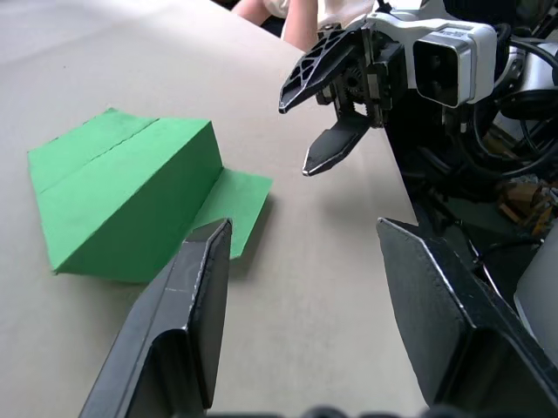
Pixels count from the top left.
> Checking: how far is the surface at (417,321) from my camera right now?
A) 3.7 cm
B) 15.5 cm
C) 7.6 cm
C
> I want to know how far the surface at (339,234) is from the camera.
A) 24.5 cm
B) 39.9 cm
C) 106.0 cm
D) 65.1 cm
A
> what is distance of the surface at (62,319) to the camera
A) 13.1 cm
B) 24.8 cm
A
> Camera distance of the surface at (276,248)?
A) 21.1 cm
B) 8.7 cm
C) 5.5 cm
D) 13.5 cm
A
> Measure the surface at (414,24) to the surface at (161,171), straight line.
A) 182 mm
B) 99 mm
A
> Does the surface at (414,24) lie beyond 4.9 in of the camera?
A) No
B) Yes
B
